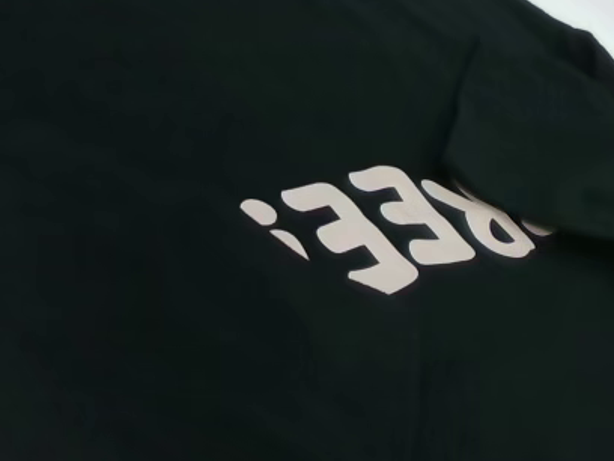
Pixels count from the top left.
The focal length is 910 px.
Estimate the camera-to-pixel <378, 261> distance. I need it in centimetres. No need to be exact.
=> 33
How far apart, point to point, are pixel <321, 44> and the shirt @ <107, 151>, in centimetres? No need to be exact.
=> 16
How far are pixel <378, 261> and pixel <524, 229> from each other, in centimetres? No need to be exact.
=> 10
